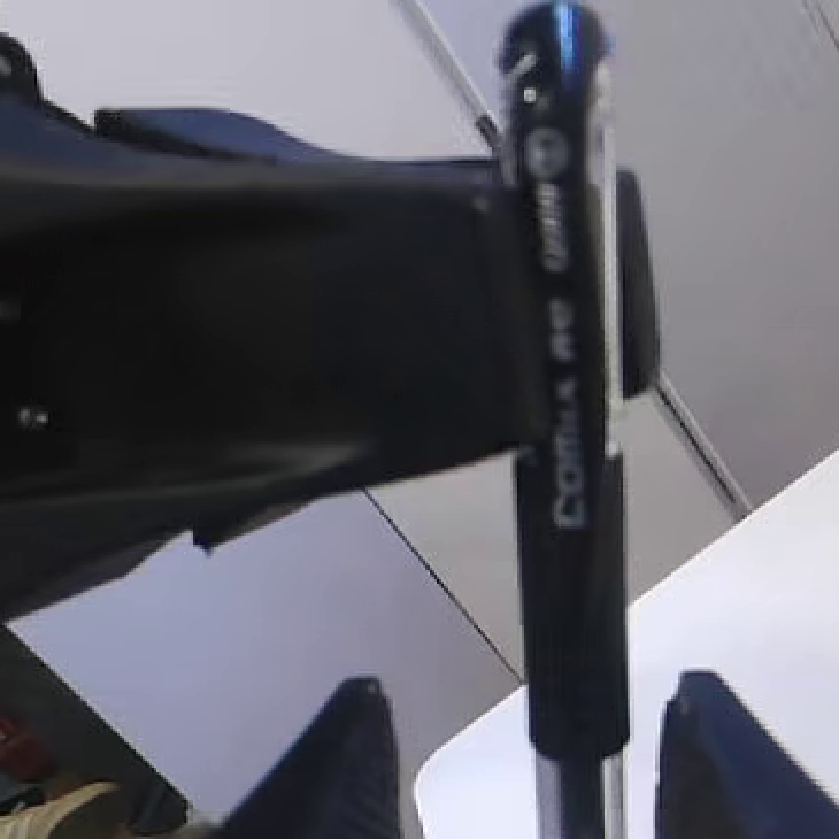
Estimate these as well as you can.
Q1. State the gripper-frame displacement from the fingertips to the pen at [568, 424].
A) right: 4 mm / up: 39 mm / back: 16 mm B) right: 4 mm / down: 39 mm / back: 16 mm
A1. A

